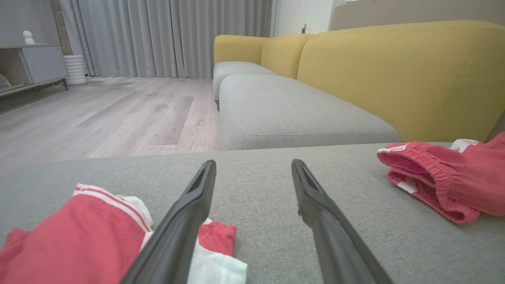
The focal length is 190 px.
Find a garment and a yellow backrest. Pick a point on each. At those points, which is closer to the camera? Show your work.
Garment: pixel (453, 176), depth ≈ 19.0 cm
Yellow backrest: pixel (418, 72), depth ≈ 59.5 cm
Comparison: 19.0 < 59.5
Closer: garment
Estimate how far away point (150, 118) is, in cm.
147.4
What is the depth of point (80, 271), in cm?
10.4
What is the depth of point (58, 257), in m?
0.110
